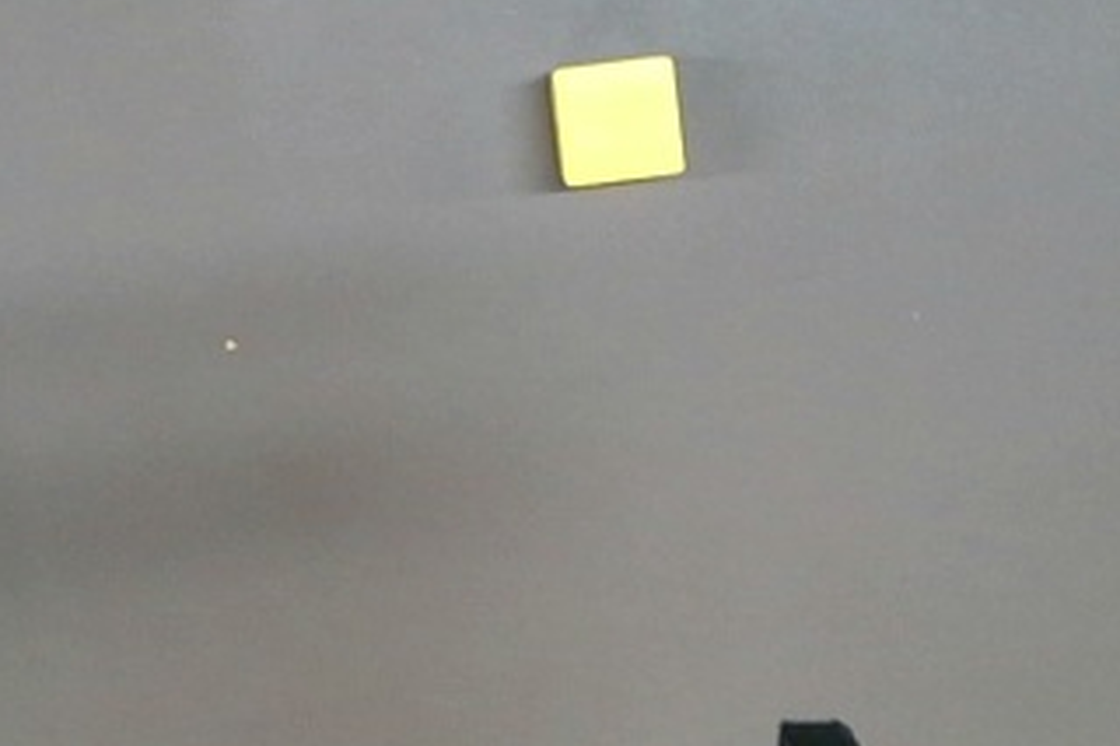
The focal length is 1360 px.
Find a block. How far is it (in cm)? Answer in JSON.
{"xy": [617, 127], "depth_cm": 57.0}
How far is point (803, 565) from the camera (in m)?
0.627
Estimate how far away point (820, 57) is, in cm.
59.8
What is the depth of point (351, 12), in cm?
60.0
